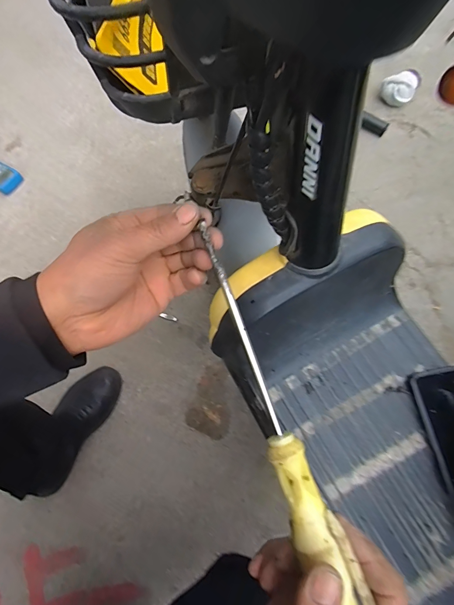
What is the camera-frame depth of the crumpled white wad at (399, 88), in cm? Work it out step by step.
Opposite edges: (379, 88), (418, 88)
Actual size parallel to the image plane ≈ 11.1 cm
Apparent size = 418 - 379 = 39 px
Focal length ≈ 330 px
Depth = focal length · actual size / apparent size = 330 · 11.1 / 39 = 93.9 cm
